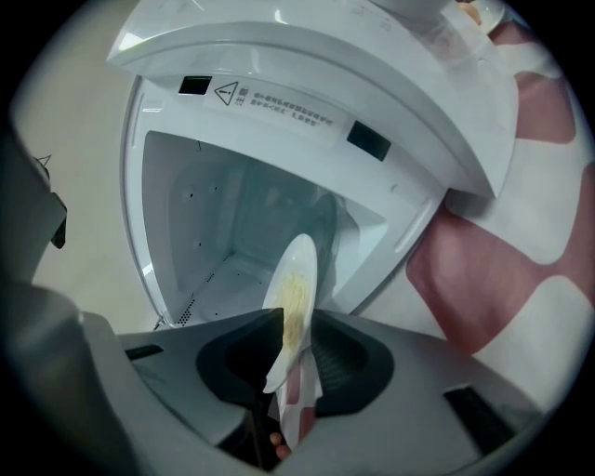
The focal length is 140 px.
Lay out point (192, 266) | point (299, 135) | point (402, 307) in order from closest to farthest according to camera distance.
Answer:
1. point (299, 135)
2. point (402, 307)
3. point (192, 266)

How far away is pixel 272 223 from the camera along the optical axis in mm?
355

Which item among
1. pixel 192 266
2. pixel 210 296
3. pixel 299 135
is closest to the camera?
pixel 299 135

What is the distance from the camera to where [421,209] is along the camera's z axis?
0.208 feet

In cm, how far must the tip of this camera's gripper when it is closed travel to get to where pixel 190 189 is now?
16.1

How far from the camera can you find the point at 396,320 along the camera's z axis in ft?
0.292

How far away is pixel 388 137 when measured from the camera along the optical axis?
46mm

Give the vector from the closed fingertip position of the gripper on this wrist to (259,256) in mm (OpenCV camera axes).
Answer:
(-101, 1, 301)

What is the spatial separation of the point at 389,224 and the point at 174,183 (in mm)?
175

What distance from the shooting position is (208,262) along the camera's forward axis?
0.274 metres

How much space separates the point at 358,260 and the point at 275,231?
0.944 feet

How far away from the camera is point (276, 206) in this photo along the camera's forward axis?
33.3cm

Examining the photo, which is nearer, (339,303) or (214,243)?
(339,303)

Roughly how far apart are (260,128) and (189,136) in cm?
4.3

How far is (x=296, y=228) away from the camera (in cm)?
35.2

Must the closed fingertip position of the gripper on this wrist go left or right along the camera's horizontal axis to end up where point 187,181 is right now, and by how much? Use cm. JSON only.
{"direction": "left", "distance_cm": 11.0}

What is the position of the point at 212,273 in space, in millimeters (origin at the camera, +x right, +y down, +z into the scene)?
(-198, 84, 297)

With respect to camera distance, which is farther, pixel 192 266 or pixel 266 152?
pixel 192 266

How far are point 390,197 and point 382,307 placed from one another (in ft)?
0.325

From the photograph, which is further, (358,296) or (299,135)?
(358,296)

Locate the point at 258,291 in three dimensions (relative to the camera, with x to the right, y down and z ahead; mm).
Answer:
(-97, 138, 343)

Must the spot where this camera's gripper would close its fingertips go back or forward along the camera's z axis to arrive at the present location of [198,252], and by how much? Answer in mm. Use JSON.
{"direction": "forward", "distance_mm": 116}

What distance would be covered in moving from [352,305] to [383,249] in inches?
2.52

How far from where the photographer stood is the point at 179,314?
18.8 cm

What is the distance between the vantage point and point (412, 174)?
54 millimetres

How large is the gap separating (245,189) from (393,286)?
1.078ft

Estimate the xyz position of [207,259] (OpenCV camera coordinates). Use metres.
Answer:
(-0.188, 0.047, 0.268)
